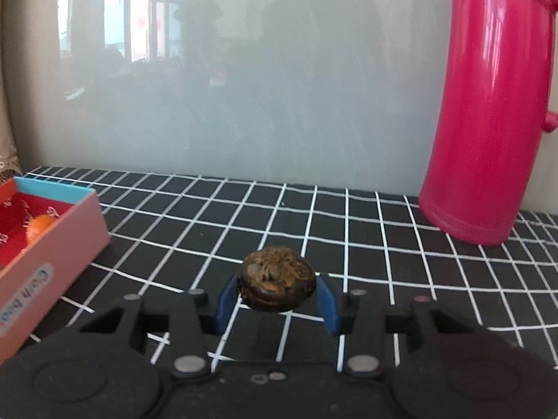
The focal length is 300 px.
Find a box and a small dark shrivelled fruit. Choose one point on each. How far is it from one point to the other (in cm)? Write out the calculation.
Box: at (38, 273), depth ≈ 16.7 cm
Small dark shrivelled fruit: at (277, 280), depth ≈ 12.2 cm
Offset in the image plane ≈ 18.6 cm
Depth offset = 16.7 - 12.2 = 4.5 cm
Distance = sqrt(offset in the image plane^2 + depth offset^2) = sqrt(18.6^2 + 4.5^2) = 19.1 cm
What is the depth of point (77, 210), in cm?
21.1
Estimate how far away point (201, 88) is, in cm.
37.4
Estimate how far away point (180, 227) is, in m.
0.296
